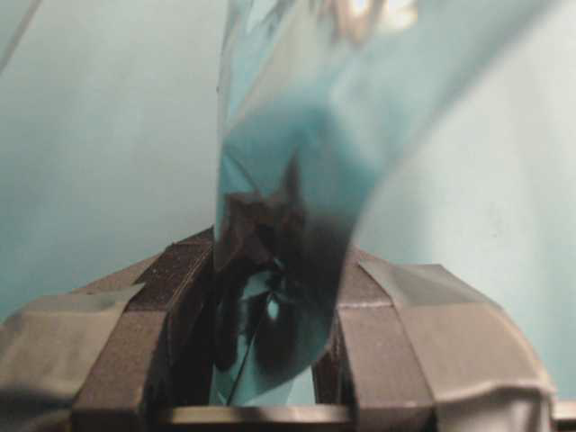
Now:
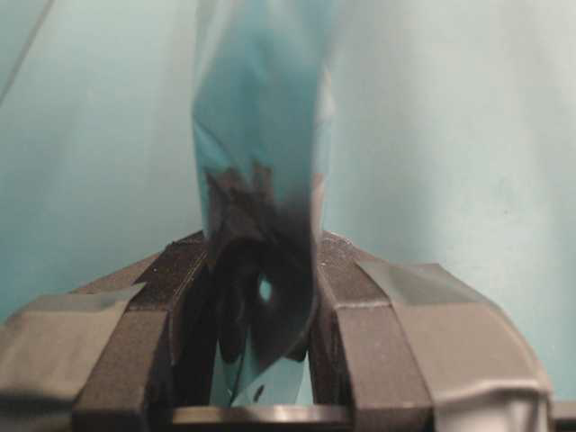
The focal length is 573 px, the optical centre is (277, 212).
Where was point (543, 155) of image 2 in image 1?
[530, 187]
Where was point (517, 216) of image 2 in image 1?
[505, 240]
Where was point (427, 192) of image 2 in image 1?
[423, 211]
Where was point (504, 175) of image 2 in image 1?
[494, 203]
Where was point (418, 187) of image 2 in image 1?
[415, 206]
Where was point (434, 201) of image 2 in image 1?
[429, 219]
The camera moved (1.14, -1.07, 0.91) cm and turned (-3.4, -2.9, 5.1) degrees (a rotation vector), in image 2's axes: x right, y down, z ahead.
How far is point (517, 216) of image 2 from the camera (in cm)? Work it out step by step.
Same point in image 1: (505, 240)
Lens distortion: small
Corrected for the turn = (505, 240) rotated by (3.4, 2.9, -5.1) degrees = (539, 184)
Shift in y = 184 − 216 = -32 px
Pixels from centre = 184 − 212 = -28 px
Depth = (focal length × move down − pixels from centre × move ahead) ÷ shift = (573 × (-1.07) − (-28) × 0.91) ÷ (-32) = (-613.11 − (-25.48)) ÷ (-32) = -587.63 ÷ (-32) = 18.4 cm
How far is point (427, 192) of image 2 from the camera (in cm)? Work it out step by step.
Same point in image 1: (423, 211)
Lens distortion: small
Corrected for the turn = (423, 211) rotated by (3.4, 2.9, -5.1) degrees = (452, 162)
Shift in y = 162 − 192 = -30 px
Pixels from centre = 162 − 212 = -50 px
Depth = (focal length × move down − pixels from centre × move ahead) ÷ shift = (573 × (-1.07) − (-50) × 0.91) ÷ (-30) = (-613.11 − (-45.5)) ÷ (-30) = -567.61 ÷ (-30) = 18.9 cm
